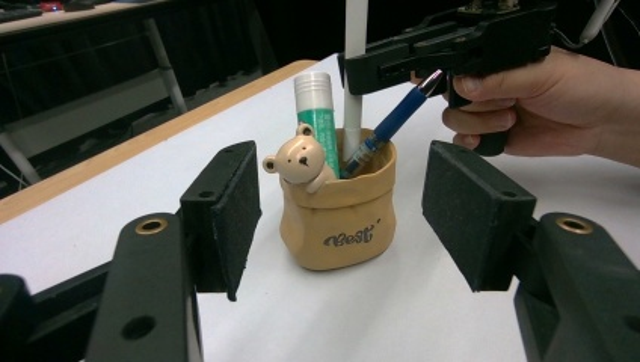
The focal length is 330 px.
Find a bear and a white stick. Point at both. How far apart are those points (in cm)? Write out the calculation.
Bear: at (299, 162), depth ≈ 17.8 cm
White stick: at (353, 50), depth ≈ 20.3 cm
Gap across the image ≈ 7.8 cm
Depth gap = 20.3 - 17.8 = 2.5 cm
Straight-line distance = √(gap across the image² + depth gap²) = √(7.8² + 2.5²) = 8.2 cm
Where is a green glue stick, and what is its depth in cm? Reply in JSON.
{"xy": [311, 83], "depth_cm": 21.8}
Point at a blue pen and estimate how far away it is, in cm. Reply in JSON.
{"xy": [418, 94], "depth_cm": 19.6}
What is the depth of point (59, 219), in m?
0.32
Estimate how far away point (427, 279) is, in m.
0.22
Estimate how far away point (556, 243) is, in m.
0.07
